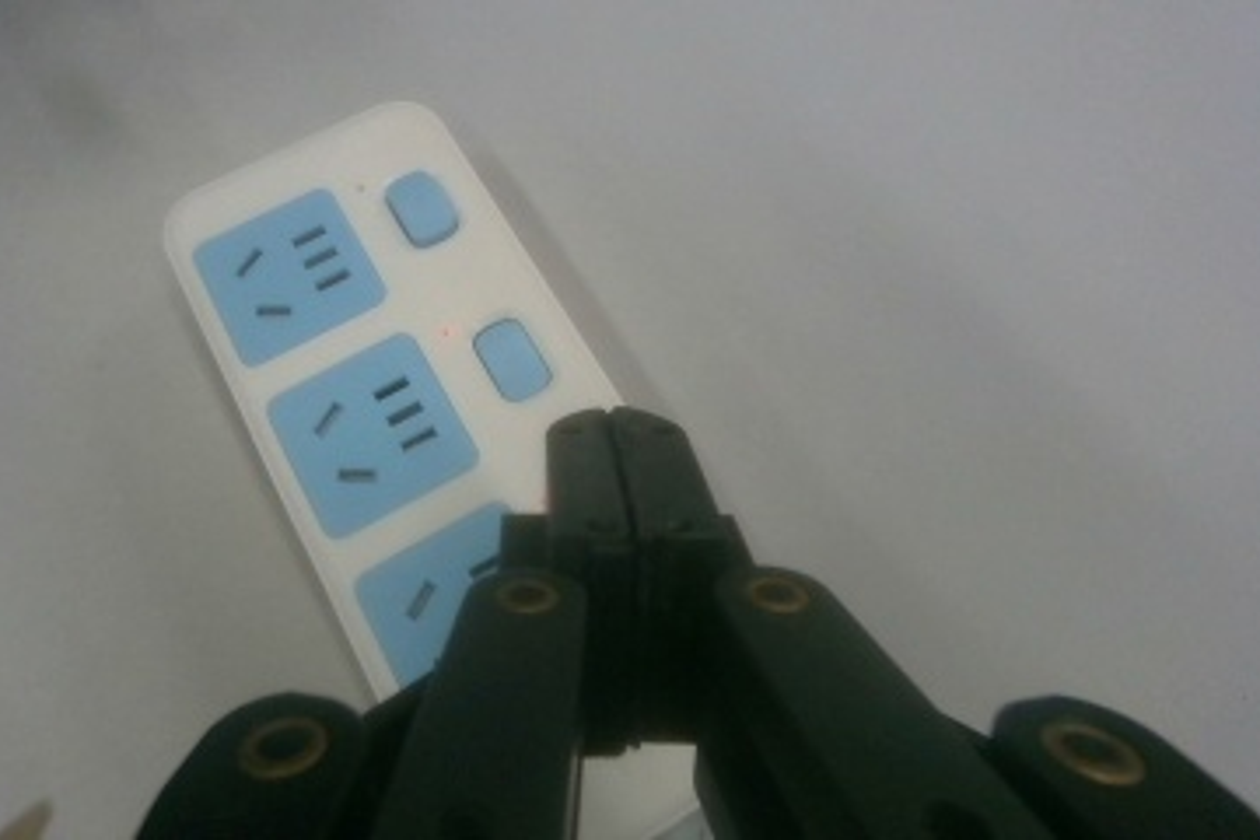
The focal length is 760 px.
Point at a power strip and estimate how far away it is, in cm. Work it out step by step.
Pixel: (404, 358)
Edge pixels: (264, 455), (564, 312)
Apparent size = sqrt((564 - 264)**2 + (455 - 312)**2) = 332 px
True size ~ 6.9 cm
Distance from the camera = focal length * true size / apparent size = 760 * 6.9 / 332 = 15.8 cm
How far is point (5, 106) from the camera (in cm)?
21.1
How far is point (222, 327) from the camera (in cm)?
16.2
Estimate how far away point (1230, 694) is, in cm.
16.9
